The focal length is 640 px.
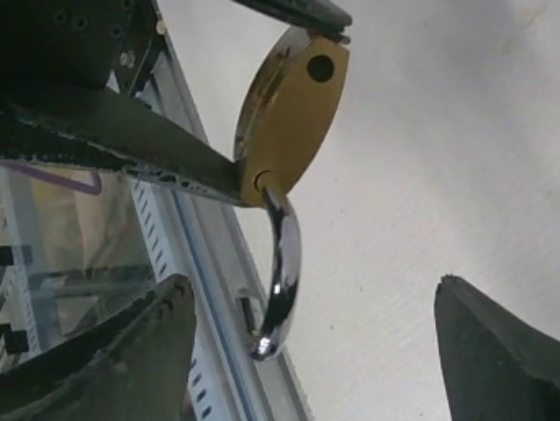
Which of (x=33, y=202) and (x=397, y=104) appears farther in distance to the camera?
(x=33, y=202)

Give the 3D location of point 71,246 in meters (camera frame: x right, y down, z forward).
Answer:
(-0.237, 0.041, 0.744)

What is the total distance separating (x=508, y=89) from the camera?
223 millimetres

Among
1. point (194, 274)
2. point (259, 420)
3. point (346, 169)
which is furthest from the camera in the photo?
point (194, 274)

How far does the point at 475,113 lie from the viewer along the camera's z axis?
0.771 feet

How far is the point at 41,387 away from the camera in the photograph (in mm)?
84

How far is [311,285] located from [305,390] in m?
0.054

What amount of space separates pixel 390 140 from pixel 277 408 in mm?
170

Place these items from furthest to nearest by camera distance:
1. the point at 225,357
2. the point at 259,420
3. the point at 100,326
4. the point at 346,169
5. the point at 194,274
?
the point at 194,274
the point at 225,357
the point at 259,420
the point at 346,169
the point at 100,326

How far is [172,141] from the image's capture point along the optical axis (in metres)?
0.197

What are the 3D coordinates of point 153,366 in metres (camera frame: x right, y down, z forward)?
(-0.022, 0.027, 0.110)

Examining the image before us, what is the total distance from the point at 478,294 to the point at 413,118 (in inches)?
5.74

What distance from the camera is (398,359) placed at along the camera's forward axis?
0.271 metres

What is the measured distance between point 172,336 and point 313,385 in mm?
210

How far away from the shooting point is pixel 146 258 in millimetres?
532

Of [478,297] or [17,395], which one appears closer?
[17,395]

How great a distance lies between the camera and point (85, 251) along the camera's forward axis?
2.264ft

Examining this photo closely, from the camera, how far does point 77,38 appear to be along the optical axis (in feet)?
0.667

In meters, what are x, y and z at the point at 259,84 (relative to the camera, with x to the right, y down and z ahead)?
(-0.006, -0.036, 0.182)

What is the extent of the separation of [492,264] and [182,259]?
0.860ft

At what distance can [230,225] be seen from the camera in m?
0.394

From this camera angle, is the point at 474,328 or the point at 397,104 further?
the point at 397,104

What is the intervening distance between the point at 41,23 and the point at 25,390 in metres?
0.140
